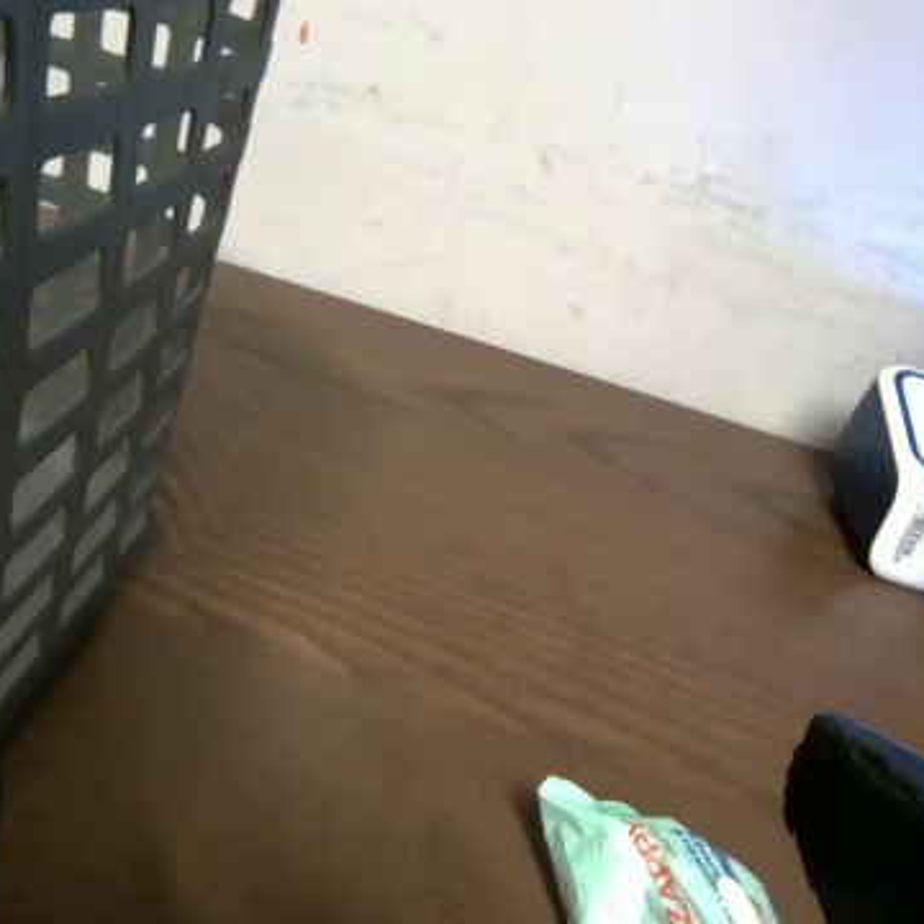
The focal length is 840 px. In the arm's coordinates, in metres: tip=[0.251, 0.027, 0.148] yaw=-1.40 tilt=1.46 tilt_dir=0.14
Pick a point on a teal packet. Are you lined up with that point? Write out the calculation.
Teal packet: pixel (642, 873)
Where the gripper would land if it went straight down: below the image
Error right in the image ~ 0.108 m
Error up in the image ~ 0.075 m
Image right, in the arm's axes = (cos(yaw), sin(yaw)) = (cos(-1.40), sin(-1.40)) = (0.170, -0.985)
Image up, in the arm's axes = (-sin(yaw), cos(yaw)) = (0.985, 0.170)
Move = error right * image right + error up * image up = 0.108 * (0.170, -0.985) + 0.075 * (0.985, 0.170) = (0.092, -0.094) m
Goal = tip + move = (0.251, 0.027) + (0.092, -0.094) = (0.343, -0.067) m
Length of the move = sqrt(0.092**2 + (-0.094)**2) = 0.132 m
Lined up (within 0.02 m)? 0.132 >= 0.02, so no
